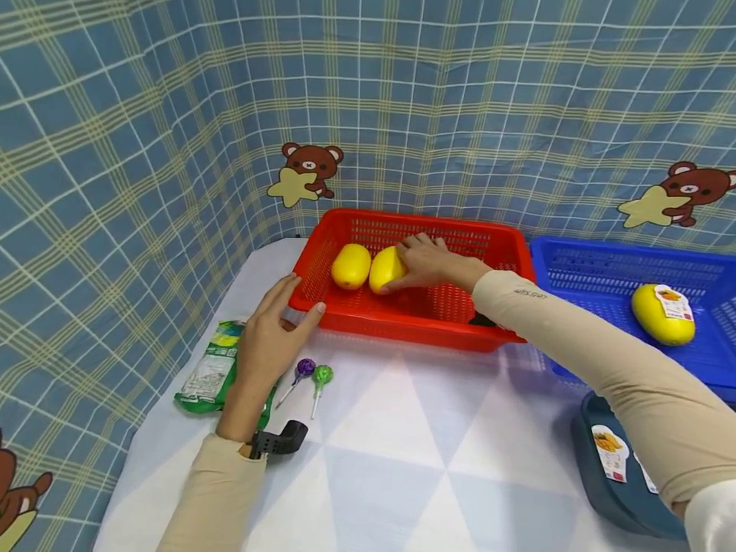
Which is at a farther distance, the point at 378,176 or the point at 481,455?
the point at 378,176

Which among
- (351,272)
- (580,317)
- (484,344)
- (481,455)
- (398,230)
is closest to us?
(580,317)

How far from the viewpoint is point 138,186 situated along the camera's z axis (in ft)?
1.184

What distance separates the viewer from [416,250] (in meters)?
0.573

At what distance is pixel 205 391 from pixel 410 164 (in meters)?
0.500

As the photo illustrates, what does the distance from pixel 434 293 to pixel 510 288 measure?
22.9 centimetres

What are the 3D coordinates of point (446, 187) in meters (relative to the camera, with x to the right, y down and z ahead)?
(0.143, -0.180, 0.666)

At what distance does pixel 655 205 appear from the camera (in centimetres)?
62.8

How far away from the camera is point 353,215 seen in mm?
664

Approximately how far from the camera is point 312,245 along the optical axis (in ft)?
1.934

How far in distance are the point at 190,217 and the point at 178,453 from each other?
0.326 m

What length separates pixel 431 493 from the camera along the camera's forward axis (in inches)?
16.38

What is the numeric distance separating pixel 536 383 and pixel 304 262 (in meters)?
0.393

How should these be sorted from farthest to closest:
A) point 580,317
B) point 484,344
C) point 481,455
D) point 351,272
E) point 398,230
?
1. point 398,230
2. point 351,272
3. point 484,344
4. point 481,455
5. point 580,317

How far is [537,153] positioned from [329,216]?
36.1 cm

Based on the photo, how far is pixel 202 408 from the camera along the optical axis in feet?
1.489

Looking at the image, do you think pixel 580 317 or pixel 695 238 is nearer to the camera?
pixel 580 317

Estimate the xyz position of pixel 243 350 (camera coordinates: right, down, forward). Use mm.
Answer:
(-154, 101, 443)

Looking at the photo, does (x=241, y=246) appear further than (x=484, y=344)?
Yes

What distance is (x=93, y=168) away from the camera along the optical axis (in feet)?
1.003

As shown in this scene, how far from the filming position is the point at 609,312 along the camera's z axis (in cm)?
62.4

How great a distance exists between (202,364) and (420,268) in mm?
348

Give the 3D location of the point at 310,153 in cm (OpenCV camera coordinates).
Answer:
(-9.9, -23.3, 62.1)
